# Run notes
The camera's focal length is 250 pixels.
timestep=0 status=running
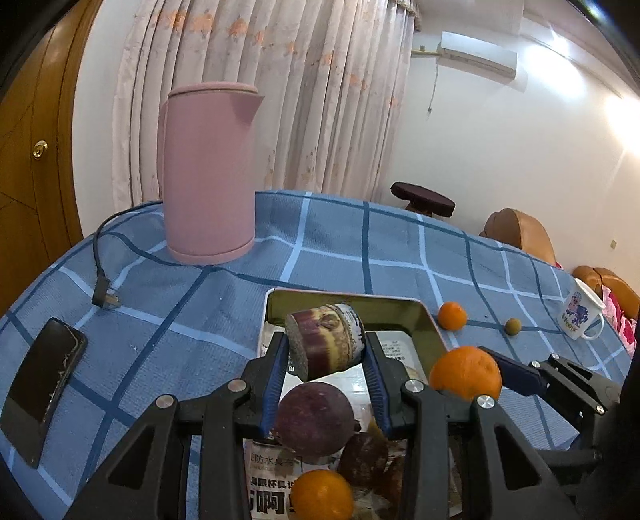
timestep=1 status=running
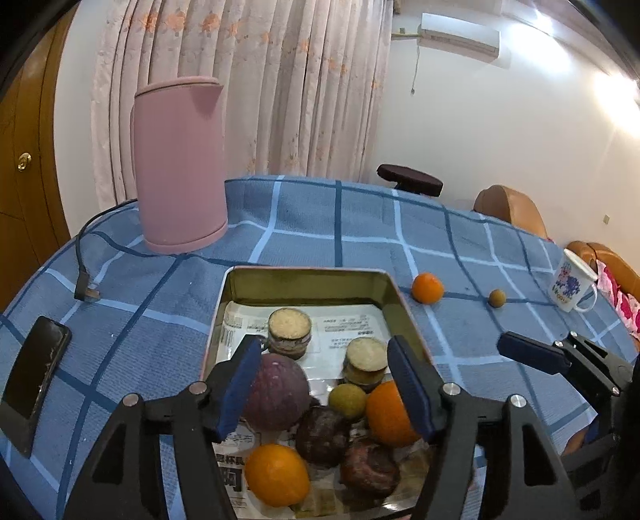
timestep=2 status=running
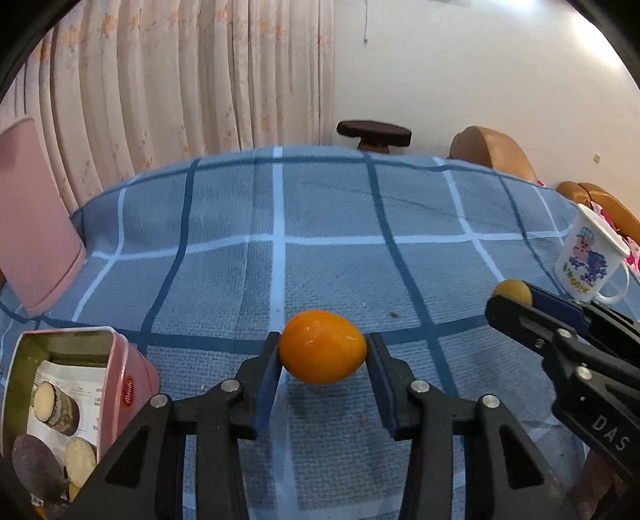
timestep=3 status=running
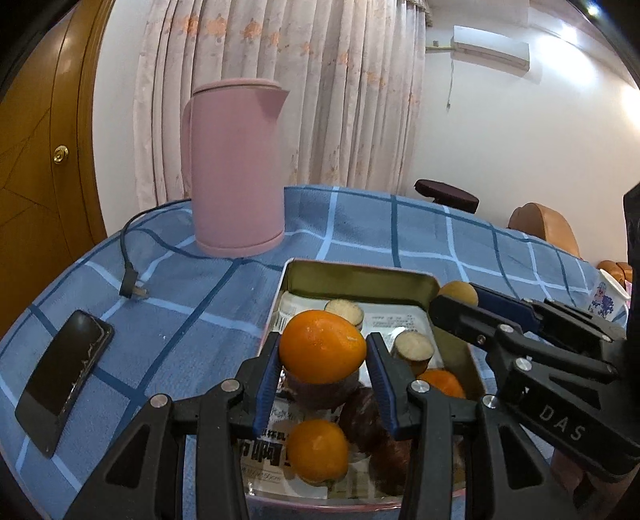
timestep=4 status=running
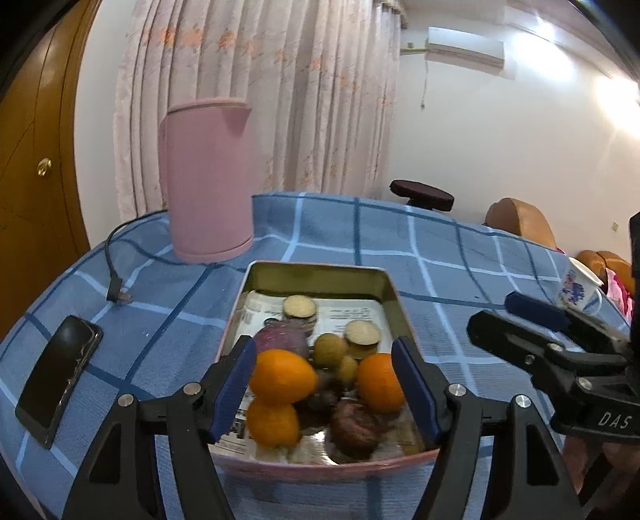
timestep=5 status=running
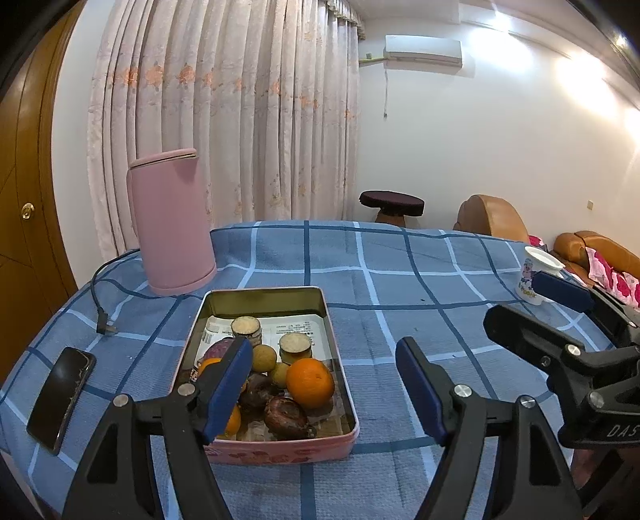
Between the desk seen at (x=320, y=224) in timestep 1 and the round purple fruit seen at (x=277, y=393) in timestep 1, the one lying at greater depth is the desk.
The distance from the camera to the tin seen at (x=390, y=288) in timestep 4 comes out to 24.8 cm.
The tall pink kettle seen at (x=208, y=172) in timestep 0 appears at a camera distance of 24.3 cm.
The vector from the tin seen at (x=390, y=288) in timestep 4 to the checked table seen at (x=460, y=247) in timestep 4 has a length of 27.0 cm.
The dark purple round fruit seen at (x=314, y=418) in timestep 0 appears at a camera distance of 11.8 cm.
